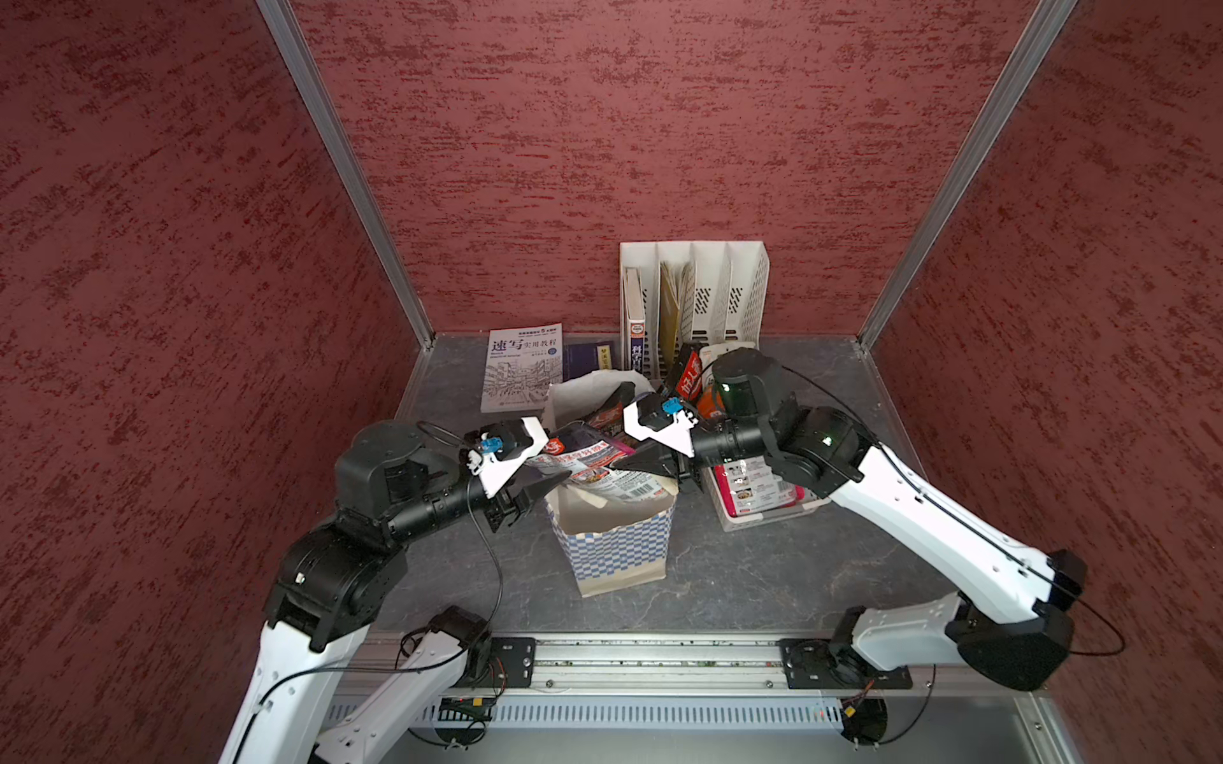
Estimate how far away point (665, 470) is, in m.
0.553
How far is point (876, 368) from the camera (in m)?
1.234
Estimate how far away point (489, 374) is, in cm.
113.2
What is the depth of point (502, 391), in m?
1.095
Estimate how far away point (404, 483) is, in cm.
40.5
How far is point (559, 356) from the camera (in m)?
1.168
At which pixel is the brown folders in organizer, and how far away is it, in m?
(676, 298), 0.986 m
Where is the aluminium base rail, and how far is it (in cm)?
(569, 667), 76.5 cm
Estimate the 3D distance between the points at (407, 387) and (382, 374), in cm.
12.8
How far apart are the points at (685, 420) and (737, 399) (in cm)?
6.1
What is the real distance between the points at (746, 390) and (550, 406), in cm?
43.2
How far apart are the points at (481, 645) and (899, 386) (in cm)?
107.6
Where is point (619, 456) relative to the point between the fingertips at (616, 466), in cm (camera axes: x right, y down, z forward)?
0.4, -1.6, -1.6
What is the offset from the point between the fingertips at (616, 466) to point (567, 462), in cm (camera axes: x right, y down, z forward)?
-5.9, -0.9, -2.3
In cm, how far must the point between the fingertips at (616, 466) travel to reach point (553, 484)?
9.4
